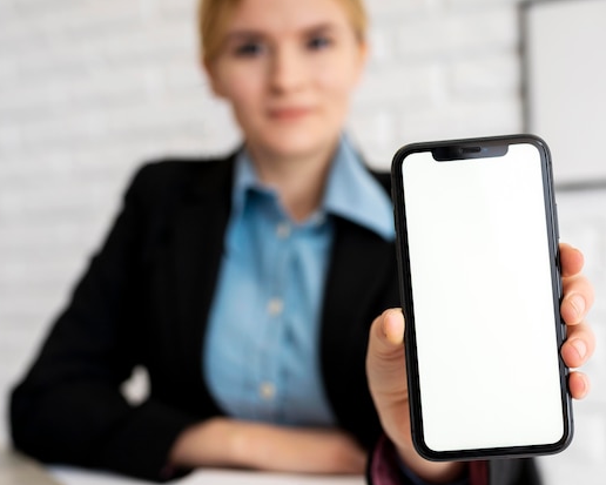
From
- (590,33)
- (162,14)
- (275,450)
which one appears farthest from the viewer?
(162,14)

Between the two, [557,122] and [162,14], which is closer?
[557,122]

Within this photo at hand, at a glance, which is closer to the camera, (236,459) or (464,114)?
(236,459)

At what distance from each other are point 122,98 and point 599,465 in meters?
1.08

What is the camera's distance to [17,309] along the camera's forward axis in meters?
1.62

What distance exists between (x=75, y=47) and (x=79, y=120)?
14cm

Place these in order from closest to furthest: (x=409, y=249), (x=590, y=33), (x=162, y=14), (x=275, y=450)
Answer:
(x=409, y=249), (x=275, y=450), (x=590, y=33), (x=162, y=14)

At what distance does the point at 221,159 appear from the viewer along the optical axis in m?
0.97

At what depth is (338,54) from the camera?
835mm

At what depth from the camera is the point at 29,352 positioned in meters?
1.61

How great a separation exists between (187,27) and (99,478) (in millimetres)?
928

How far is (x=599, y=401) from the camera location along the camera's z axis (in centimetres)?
117

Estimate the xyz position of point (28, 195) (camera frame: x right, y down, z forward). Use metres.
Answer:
(-0.58, -0.10, 1.59)

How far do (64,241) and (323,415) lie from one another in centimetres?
93

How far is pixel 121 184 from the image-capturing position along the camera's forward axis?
4.90ft

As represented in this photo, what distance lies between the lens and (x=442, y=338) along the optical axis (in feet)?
1.39

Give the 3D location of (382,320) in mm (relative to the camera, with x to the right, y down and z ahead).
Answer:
(45, 44, 424)

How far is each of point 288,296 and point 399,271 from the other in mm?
417

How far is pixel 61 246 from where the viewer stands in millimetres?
1562

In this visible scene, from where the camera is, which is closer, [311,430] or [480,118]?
[311,430]

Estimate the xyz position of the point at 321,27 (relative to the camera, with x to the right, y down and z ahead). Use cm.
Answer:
(2, -23, 82)

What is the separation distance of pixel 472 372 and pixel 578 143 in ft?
2.69

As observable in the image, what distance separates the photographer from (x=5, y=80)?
1.58 m
